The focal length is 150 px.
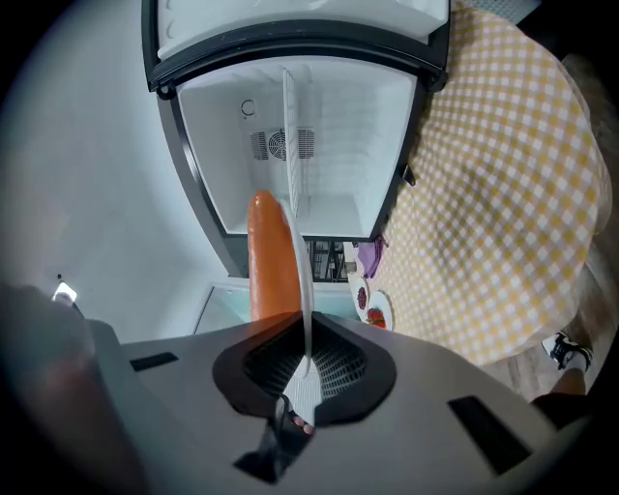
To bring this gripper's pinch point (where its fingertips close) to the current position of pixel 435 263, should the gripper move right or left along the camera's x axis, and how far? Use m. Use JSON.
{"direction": "right", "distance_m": 0.207}

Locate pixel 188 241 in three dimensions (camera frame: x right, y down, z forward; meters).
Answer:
(-1.529, -0.030, 1.503)

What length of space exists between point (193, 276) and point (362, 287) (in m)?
2.431

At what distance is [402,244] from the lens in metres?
0.289

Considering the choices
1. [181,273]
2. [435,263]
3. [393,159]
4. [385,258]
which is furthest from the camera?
[181,273]

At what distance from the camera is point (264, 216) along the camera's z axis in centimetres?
11.3

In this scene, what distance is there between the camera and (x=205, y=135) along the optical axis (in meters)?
0.225

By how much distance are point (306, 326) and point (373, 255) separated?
0.368 meters

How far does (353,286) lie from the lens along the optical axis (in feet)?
2.093

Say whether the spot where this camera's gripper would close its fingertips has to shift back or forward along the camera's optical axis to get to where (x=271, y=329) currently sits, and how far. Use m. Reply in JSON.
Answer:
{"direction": "back", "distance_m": 0.034}

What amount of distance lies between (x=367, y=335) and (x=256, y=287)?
0.085 metres

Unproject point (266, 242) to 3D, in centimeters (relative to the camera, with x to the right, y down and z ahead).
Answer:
(-3.5, -0.1, 11.2)

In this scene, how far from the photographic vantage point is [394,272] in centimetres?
31.9

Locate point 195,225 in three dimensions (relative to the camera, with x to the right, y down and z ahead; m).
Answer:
(-1.227, -0.190, 1.314)

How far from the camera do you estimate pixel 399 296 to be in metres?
0.287

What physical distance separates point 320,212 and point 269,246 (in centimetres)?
34.2

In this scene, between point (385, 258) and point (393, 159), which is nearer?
point (393, 159)

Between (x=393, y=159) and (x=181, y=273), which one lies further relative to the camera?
(x=181, y=273)

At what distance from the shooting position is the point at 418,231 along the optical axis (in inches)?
9.33

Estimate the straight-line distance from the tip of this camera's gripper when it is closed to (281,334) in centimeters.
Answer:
3.6

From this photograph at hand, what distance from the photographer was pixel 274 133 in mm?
357

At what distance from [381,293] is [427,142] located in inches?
14.15

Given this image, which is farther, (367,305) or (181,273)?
(181,273)

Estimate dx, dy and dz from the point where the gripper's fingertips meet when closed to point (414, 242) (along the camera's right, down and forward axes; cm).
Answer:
(20.6, -5.6, 14.3)

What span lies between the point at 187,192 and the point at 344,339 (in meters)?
1.598

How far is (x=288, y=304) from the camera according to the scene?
0.105 meters

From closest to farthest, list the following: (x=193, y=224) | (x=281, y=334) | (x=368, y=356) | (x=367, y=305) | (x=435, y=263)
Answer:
1. (x=368, y=356)
2. (x=281, y=334)
3. (x=435, y=263)
4. (x=367, y=305)
5. (x=193, y=224)
